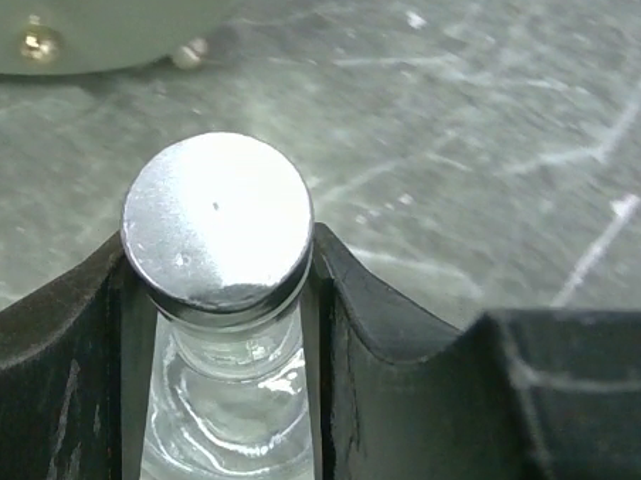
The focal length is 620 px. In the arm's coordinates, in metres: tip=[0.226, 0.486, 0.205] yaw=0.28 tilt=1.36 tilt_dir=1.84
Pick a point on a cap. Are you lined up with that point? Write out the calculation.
Cap: pixel (219, 206)
Where the gripper would land if it went straight down: (234, 237)
Gap right in the image ≈ -0.003 m
Gap up in the image ≈ -0.010 m (as if seen from straight overhead; perspective puts the point's pixel above the landing spot)
Image right, in the arm's axes = (cos(yaw), sin(yaw)) = (cos(0.28), sin(0.28)) = (0.961, 0.276)
Image up, in the arm's axes = (-sin(yaw), cos(yaw)) = (-0.276, 0.961)
Move = gap right × image right + gap up × image up = -0.003 × (0.961, 0.276) + (-0.010) × (-0.276, 0.961) = (0.000, -0.010) m
New position = tip + move = (0.226, 0.486) + (0.000, -0.010) = (0.226, 0.476) m
Distance to move = √(0.000² + (-0.010)²) = 0.010 m
Lined up (within 0.02 m)? 0.010 < 0.02, so yes
